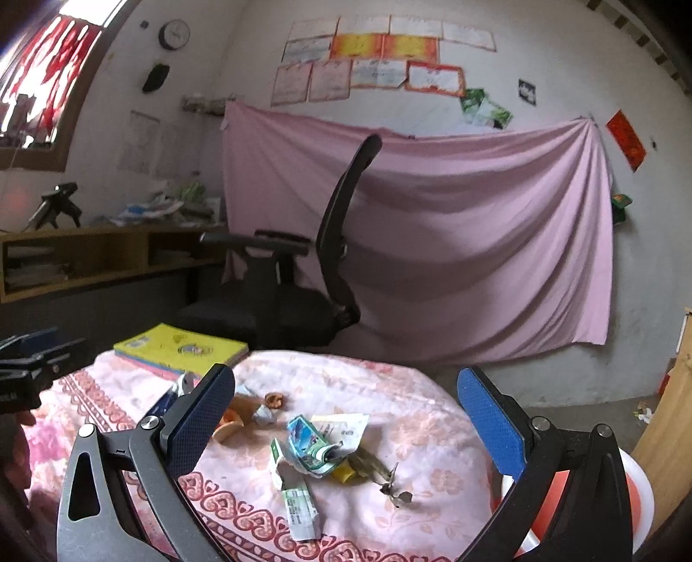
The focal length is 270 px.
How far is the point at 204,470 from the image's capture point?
0.536ft

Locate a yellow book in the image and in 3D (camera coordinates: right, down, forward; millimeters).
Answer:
(181, 348), at (-264, 98, 372)

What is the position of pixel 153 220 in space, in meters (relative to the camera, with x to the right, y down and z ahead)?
(-0.665, -0.240, 0.738)

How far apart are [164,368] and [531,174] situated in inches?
53.18

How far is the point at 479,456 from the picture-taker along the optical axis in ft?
0.750

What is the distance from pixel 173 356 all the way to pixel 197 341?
0.251ft

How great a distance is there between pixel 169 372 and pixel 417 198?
38.53 inches

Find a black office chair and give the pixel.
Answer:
(287, 311)

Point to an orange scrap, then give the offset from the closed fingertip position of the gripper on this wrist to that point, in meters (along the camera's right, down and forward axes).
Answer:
(227,425), offset (-0.112, 0.095, 0.085)

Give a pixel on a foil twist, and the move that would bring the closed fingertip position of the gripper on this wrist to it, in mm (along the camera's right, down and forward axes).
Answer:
[388,488], offset (37, 134, 48)

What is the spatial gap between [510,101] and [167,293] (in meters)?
1.917

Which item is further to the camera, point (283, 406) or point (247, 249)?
point (247, 249)

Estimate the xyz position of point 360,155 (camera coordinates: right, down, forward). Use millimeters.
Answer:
(40, -312, 569)

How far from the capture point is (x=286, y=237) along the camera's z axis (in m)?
1.049

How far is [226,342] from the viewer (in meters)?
0.429

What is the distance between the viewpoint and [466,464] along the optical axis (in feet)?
0.677

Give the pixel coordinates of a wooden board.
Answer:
[670, 427]

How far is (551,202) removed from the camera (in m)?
0.845

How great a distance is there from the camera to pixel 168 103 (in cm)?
85.3

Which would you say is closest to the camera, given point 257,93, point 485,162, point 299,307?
point 299,307

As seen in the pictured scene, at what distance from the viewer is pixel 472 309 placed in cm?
99.4

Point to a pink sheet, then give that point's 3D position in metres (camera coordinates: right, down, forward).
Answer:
(454, 241), at (0.438, -0.183, 0.968)

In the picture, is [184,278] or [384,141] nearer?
[384,141]
